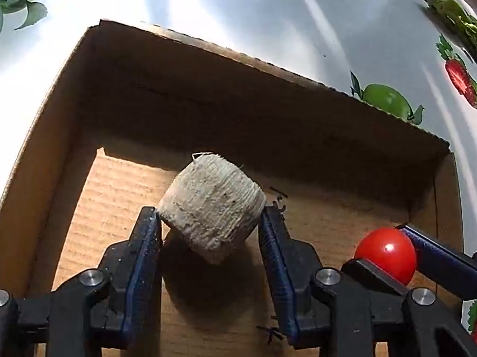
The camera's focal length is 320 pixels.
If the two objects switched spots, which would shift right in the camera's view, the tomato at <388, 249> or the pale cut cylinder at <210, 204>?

The pale cut cylinder.

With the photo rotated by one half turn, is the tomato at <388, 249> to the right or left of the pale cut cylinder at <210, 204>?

Left.

